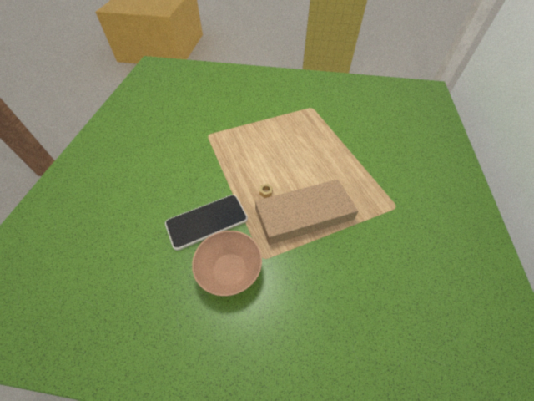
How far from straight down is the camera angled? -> 36 degrees.
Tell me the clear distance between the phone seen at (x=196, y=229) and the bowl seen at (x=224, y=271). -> 31 millimeters.
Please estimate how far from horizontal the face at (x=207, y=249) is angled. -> 55 degrees.
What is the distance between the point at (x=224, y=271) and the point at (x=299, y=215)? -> 164 millimeters.
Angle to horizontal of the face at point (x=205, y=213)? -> 0 degrees.
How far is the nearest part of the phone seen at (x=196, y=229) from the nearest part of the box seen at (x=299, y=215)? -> 20 millimeters.
